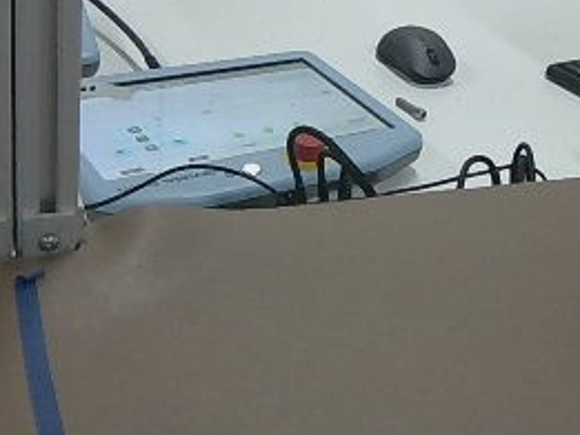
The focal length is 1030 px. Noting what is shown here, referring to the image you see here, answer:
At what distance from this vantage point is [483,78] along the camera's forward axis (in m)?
1.094

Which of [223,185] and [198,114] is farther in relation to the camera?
[198,114]

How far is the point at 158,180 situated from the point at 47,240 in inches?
9.33

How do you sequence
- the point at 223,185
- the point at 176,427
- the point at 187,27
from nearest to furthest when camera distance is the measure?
the point at 176,427 → the point at 223,185 → the point at 187,27

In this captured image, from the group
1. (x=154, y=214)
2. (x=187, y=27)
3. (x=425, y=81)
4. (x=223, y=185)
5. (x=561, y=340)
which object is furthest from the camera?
(x=187, y=27)

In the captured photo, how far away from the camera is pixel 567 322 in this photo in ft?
1.797

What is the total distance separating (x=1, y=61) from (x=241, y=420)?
20.0cm

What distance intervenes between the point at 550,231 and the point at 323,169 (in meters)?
0.171

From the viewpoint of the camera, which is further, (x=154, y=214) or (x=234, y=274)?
(x=154, y=214)

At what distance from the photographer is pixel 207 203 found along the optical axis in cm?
76.4

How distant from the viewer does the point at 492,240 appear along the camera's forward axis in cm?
61.3

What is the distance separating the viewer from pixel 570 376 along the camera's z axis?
1.672ft

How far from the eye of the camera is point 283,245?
59.0 centimetres

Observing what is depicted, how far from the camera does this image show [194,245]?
58.4 cm

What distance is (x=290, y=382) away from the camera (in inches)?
19.35

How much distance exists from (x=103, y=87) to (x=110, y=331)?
44.9cm

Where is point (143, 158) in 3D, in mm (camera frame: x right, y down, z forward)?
(-111, -46, 816)

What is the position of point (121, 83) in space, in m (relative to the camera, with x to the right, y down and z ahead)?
(-0.148, -0.119, 0.931)

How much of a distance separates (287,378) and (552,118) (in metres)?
0.612

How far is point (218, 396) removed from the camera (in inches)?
18.94

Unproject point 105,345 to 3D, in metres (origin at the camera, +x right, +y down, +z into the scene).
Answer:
(-0.084, 0.058, 0.505)

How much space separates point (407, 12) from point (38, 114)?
807 millimetres

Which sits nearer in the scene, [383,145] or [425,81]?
[383,145]
